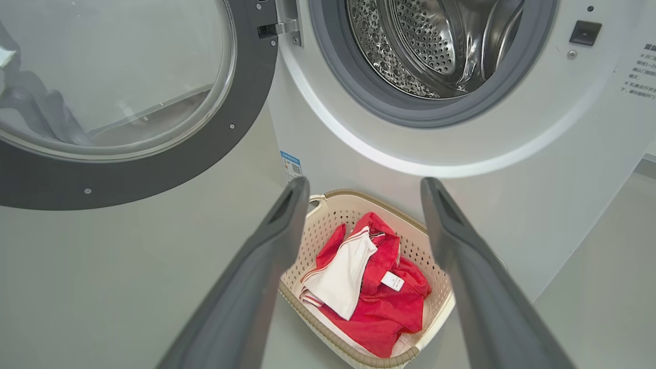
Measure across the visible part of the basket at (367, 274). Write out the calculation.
Actual span ≈ 24.1 cm
Opposite edges: (322, 340), (408, 215)
Span in pixels = √((408 − 322)² + (340 − 215)²) = 152 px
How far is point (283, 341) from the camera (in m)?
0.489
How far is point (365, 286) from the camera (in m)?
0.454
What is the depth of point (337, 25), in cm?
45.5
